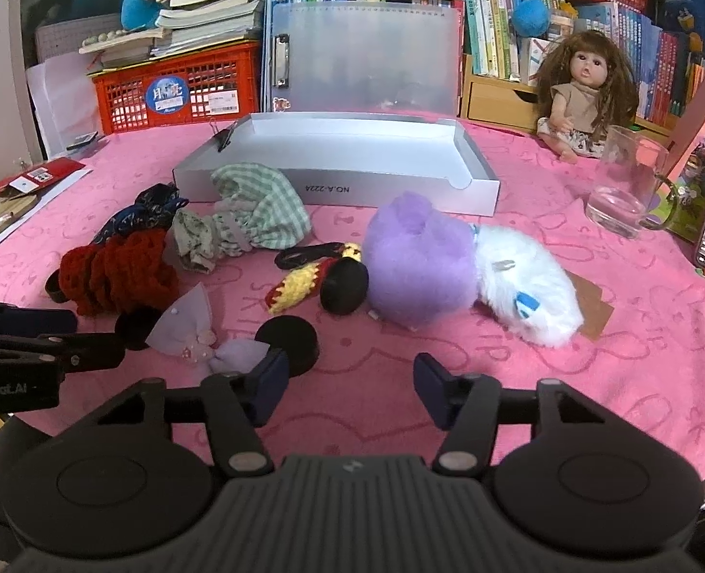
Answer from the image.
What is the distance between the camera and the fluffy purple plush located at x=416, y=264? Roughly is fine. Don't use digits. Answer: One hundred seventy-six millimetres
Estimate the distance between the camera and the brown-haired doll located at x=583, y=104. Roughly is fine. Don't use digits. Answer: Four hundred forty-seven millimetres
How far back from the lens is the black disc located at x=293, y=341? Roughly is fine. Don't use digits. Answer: One hundred eighty-two millimetres
